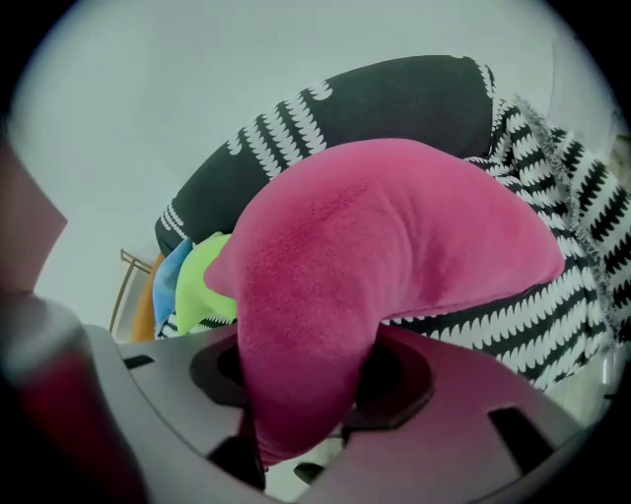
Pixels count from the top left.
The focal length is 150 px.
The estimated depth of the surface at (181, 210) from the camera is 493 millimeters.
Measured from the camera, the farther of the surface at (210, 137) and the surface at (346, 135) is the surface at (210, 137).
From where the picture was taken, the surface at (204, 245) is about 344 millimeters away.
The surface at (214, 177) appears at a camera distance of 398 millimeters.
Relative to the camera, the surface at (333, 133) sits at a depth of 293 millimeters.
